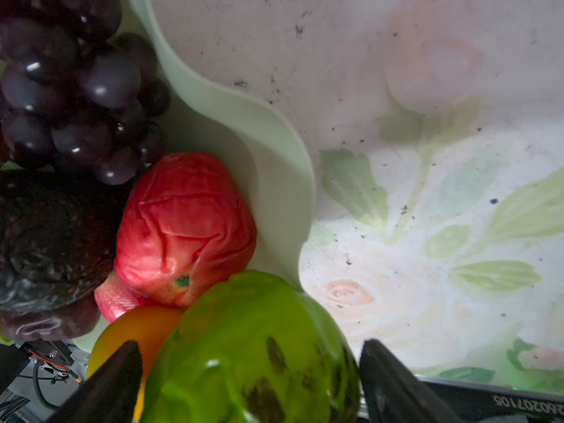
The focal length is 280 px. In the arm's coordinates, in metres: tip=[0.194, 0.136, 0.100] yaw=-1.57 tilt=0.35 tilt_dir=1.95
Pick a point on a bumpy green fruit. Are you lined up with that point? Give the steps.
Bumpy green fruit: pixel (239, 321)
Going straight down, the gripper lands at: (295, 204)
Error right in the picture ≈ -0.002 m
Error up in the picture ≈ 0.021 m (measured in the arm's xy plane; from this camera angle, the point appears below the landing spot)
Picture right, in the arm's axes = (cos(yaw), sin(yaw)) = (cos(-1.57), sin(-1.57)) = (0.001, -1.000)
Picture up, in the arm's axes = (-sin(yaw), cos(yaw)) = (1.000, 0.001)
Move = error right * picture right + error up * picture up = -0.002 * (0.001, -1.000) + 0.021 * (1.000, 0.001) = (0.021, 0.002) m
Target = tip + move = (0.194, 0.136) + (0.021, 0.002) = (0.215, 0.138) m
Length of the move = sqrt(0.021^2 + 0.002^2) = 0.021 m
Lined up (within 0.02 m)? 0.021 >= 0.02, so no
